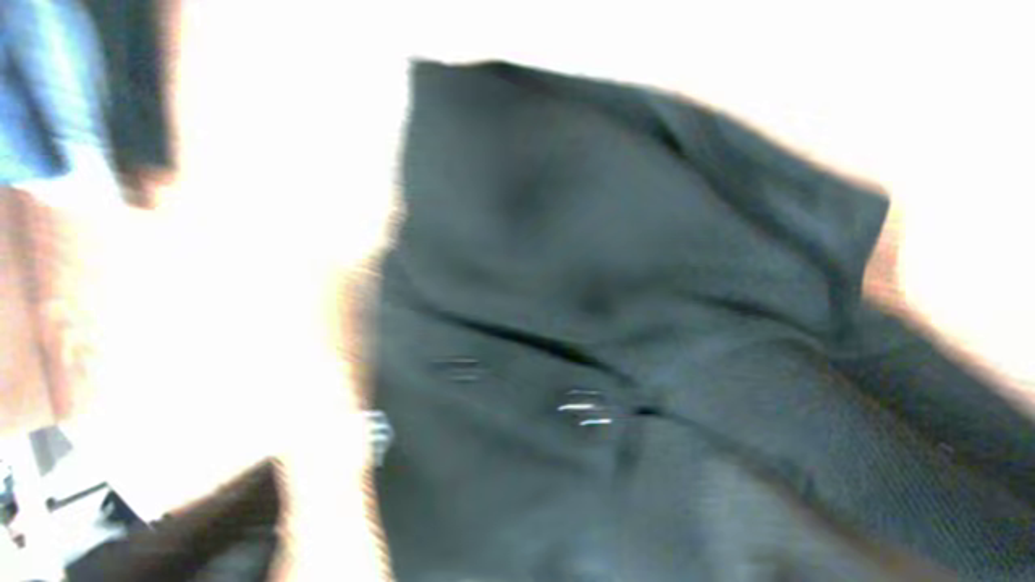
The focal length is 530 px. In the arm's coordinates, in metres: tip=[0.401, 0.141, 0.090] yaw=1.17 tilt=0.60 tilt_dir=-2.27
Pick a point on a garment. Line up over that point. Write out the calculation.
Garment: at (676, 421)
Where the gripper would land: (672, 335)
Offset right in the picture ≈ 0.005 m
Offset up in the picture ≈ -0.027 m
Picture right, in the arm's axes = (cos(yaw), sin(yaw)) = (cos(1.17), sin(1.17)) = (0.390, 0.921)
Picture up, in the arm's axes = (-sin(yaw), cos(yaw)) = (-0.921, 0.390)
Move = offset right × picture right + offset up × picture up = 0.005 × (0.390, 0.921) + (-0.027) × (-0.921, 0.390) = (0.027, -0.006) m
Goal = tip + move = (0.401, 0.141) + (0.027, -0.006) = (0.428, 0.135) m
Distance to move = √(0.027² + (-0.006)²) = 0.028 m
Lined up before the move (within 0.02 m)? 0.028 ≥ 0.02, so no
